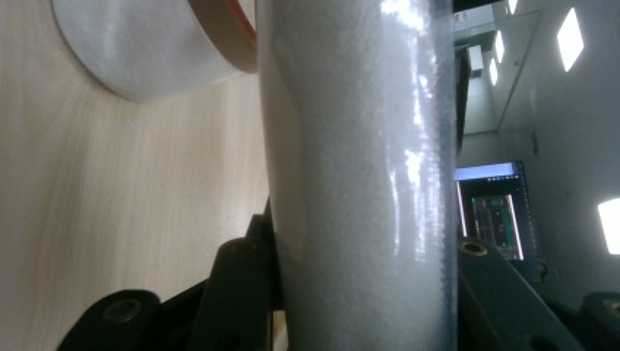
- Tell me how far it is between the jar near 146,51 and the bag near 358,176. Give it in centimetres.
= 14.4
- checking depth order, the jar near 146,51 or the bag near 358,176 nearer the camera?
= bag
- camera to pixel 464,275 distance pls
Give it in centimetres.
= 6.6
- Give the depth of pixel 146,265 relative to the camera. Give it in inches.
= 7.4
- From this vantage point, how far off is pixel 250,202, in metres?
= 0.301
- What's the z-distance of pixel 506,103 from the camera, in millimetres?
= 3327
